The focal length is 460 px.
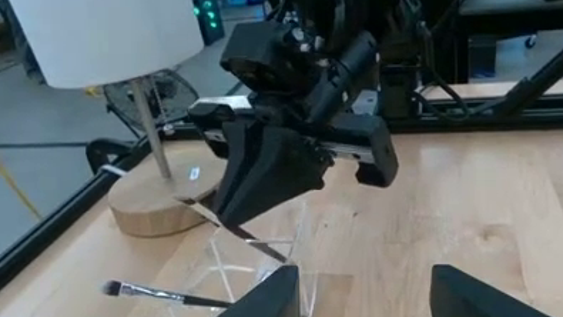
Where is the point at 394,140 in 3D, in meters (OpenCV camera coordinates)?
(0.150, -0.023, 0.609)

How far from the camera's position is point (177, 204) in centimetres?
49.8

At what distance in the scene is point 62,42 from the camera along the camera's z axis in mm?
423

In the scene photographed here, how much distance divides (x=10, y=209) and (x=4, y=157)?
857mm

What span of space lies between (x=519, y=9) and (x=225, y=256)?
77.9cm

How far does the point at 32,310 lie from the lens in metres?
0.430

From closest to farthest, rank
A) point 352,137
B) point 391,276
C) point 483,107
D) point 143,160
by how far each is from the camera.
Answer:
point 352,137 < point 391,276 < point 483,107 < point 143,160

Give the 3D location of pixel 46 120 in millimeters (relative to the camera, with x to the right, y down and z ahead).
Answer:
(-1843, -288, 3813)

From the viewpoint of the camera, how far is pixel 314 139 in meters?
0.324

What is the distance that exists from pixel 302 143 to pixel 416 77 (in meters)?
0.351

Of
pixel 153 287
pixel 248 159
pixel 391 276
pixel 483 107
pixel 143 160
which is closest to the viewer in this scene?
pixel 248 159

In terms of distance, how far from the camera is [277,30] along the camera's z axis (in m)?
0.315

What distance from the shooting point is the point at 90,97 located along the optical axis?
4.150m

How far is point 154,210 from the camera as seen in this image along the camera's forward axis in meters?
0.495

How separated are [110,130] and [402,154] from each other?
3104 mm

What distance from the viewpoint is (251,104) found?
34.7cm

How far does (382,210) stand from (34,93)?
4.820 m

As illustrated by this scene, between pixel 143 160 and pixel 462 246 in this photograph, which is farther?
pixel 143 160

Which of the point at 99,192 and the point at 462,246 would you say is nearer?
the point at 462,246

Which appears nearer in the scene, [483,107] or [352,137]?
[352,137]

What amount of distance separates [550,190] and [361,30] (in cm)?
26.5

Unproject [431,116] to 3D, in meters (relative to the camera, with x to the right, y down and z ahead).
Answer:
(0.202, -0.056, 0.614)

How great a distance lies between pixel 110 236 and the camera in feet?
1.716
